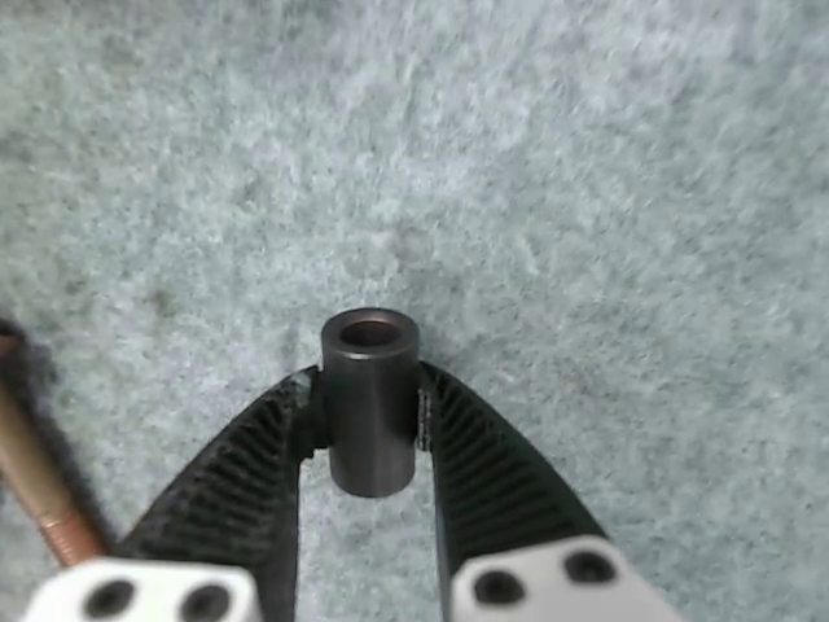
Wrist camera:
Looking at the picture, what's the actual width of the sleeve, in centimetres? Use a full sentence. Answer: To fit around the sleeve, the fingers should spread 1.9cm.
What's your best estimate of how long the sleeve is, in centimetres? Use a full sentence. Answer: The actual length of the sleeve is close to 4.1cm.
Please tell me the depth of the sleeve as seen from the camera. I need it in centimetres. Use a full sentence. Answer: The sleeve appears at a camera distance of 11.2cm.
